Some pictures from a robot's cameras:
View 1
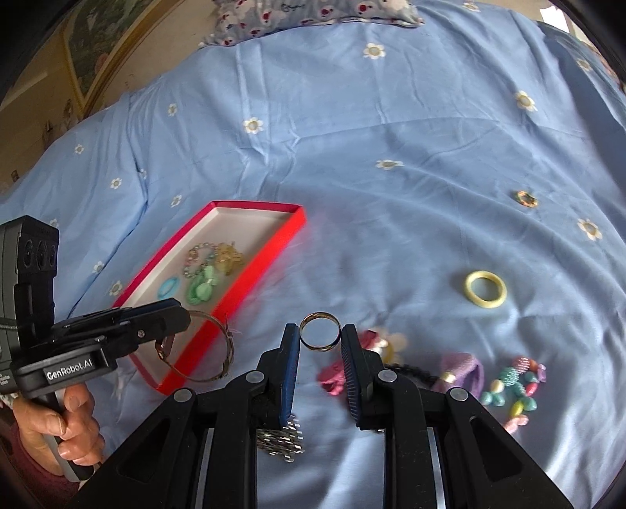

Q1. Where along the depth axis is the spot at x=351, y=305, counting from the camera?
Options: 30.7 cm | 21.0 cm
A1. 21.0 cm

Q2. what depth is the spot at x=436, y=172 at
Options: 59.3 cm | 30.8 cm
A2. 30.8 cm

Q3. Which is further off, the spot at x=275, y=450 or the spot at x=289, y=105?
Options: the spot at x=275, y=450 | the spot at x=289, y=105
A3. the spot at x=289, y=105

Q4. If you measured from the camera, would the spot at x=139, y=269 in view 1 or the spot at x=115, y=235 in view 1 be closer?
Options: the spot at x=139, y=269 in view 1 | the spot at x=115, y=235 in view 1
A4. the spot at x=139, y=269 in view 1

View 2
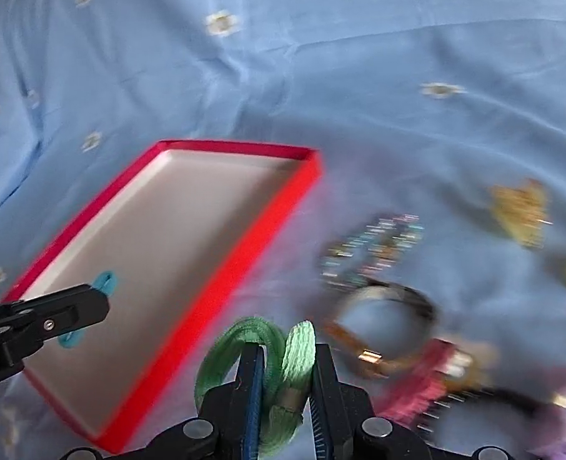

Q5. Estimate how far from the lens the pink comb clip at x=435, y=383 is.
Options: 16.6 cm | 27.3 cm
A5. 16.6 cm

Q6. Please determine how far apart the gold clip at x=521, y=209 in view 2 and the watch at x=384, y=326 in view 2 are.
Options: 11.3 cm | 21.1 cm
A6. 11.3 cm

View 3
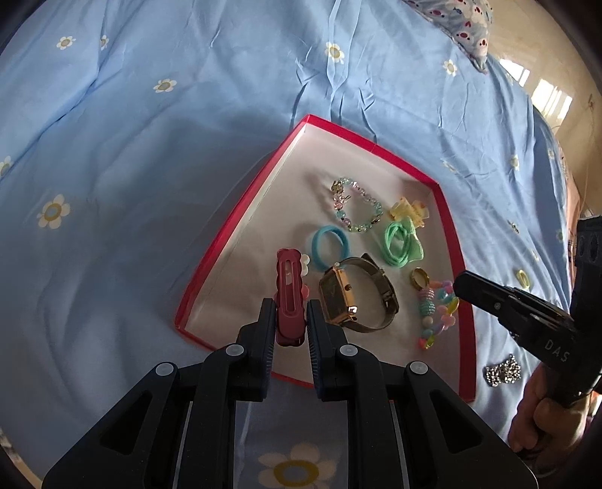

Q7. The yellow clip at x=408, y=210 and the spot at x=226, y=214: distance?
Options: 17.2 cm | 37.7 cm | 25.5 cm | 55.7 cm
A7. 17.2 cm

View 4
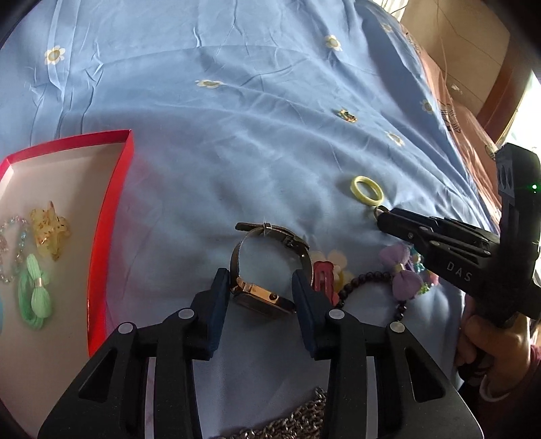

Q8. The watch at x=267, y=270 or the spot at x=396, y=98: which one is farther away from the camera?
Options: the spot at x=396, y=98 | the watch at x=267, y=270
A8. the spot at x=396, y=98

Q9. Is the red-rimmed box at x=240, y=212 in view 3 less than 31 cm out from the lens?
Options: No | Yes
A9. Yes

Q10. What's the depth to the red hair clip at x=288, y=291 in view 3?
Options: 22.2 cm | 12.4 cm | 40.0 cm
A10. 12.4 cm

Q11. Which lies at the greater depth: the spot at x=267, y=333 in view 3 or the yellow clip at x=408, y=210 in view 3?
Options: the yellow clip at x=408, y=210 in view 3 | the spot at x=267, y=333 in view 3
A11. the yellow clip at x=408, y=210 in view 3

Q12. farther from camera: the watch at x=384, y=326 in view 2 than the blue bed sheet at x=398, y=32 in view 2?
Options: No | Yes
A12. No

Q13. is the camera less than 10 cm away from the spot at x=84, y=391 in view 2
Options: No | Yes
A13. No

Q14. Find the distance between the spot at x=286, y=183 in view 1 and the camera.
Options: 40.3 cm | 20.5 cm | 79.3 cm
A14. 40.3 cm

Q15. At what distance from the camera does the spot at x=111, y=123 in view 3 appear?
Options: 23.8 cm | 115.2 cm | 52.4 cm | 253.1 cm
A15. 23.8 cm

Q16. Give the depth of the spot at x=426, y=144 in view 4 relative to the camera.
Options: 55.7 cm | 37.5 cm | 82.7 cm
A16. 37.5 cm

